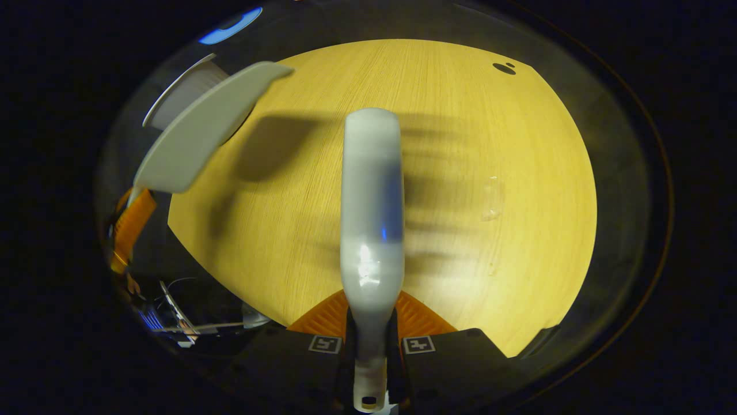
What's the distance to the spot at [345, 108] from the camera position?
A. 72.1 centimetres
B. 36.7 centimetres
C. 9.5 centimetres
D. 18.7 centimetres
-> D. 18.7 centimetres
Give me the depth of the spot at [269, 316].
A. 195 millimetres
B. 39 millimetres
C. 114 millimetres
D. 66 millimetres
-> A. 195 millimetres
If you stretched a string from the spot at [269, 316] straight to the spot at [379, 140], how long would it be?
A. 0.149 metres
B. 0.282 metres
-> B. 0.282 metres
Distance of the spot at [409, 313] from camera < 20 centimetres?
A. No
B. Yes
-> B. Yes
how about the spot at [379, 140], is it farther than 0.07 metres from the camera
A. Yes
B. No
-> A. Yes
